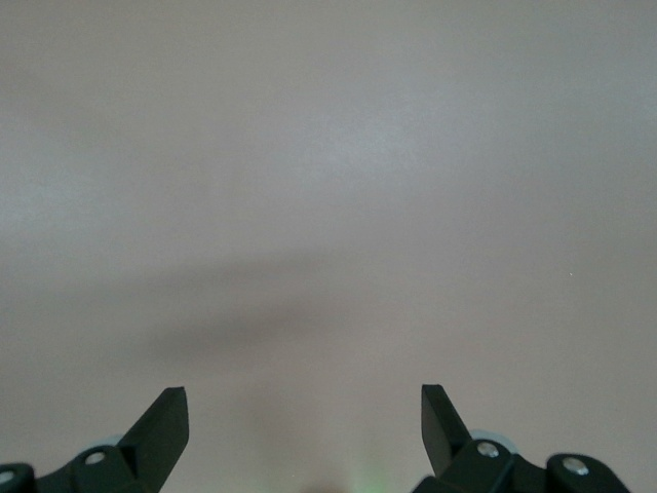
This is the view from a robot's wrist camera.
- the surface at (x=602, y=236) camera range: 0.654 m
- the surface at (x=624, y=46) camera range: 0.611 m
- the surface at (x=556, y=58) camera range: 0.612 m
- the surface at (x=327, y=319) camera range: 0.669 m
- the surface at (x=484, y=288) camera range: 0.664 m
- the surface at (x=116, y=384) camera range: 0.676 m
